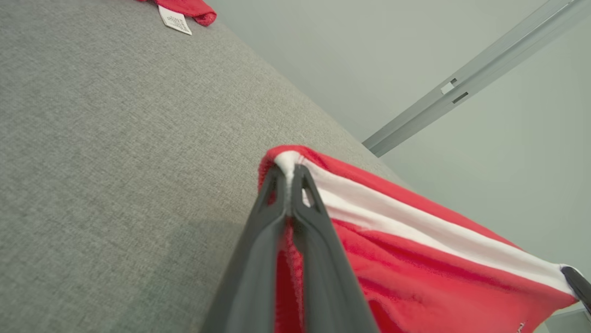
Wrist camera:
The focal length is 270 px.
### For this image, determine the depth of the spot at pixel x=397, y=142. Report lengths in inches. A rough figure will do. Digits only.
28

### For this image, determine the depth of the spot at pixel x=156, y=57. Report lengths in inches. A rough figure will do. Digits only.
8

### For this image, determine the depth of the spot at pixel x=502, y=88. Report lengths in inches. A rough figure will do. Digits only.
24

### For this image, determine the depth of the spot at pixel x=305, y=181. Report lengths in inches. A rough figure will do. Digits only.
4

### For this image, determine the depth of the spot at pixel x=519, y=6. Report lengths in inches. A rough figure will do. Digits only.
20

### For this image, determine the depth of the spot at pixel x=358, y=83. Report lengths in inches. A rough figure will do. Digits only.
25

